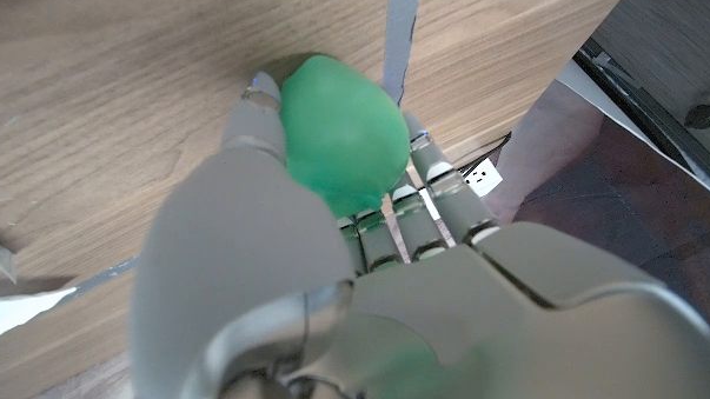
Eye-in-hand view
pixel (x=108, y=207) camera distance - 15.8 centimetres.
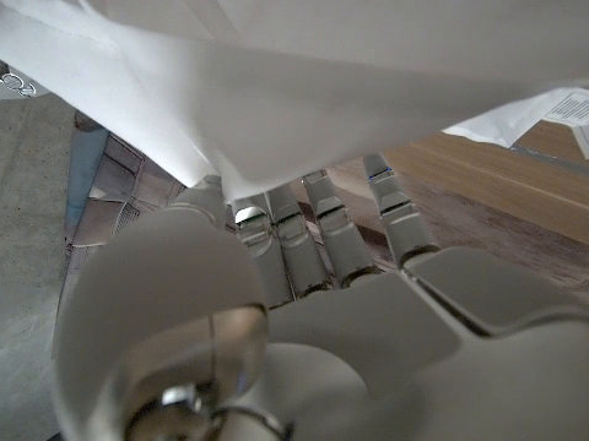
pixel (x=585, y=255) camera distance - 52.8 centimetres.
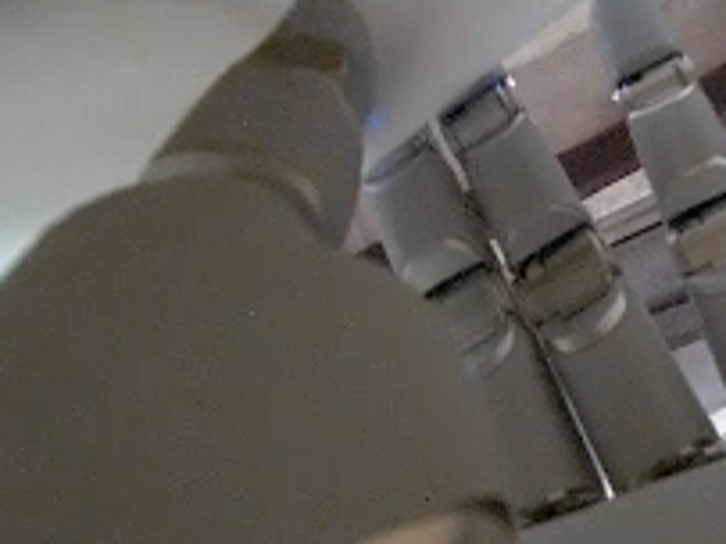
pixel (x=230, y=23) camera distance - 15.4 centimetres.
